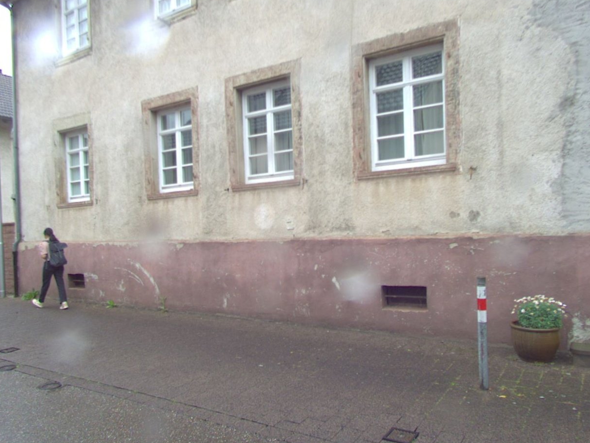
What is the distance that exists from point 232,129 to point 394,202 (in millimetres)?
2859

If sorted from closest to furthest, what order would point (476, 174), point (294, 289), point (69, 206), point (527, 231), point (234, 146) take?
point (527, 231) < point (476, 174) < point (294, 289) < point (234, 146) < point (69, 206)

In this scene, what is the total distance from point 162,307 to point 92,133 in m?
3.76

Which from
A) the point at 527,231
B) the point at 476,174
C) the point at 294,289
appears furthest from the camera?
the point at 294,289

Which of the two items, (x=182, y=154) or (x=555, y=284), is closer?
(x=555, y=284)

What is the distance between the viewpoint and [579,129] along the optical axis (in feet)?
16.7

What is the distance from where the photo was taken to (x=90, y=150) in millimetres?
9470

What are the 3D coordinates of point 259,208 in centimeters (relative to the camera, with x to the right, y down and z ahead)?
(-54, -18, 730)

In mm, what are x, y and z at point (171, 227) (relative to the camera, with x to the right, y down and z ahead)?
(-2135, 105, 8266)

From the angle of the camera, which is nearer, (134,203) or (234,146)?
(234,146)

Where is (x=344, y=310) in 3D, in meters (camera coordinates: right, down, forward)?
(0.66, 1.15, 6.45)

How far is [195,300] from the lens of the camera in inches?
313

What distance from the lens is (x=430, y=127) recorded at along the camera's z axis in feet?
21.5

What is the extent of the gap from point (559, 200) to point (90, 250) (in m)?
8.02

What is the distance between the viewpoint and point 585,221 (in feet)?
16.7

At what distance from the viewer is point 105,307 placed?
9085 mm

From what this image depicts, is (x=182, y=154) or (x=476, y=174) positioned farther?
(x=182, y=154)

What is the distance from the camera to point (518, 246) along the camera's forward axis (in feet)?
17.4

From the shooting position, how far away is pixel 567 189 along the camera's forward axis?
205 inches

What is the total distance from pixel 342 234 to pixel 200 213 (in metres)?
2.57

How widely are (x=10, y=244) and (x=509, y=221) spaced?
10.8 m

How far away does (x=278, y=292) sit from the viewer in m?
7.01

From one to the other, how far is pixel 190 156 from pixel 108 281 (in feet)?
9.21
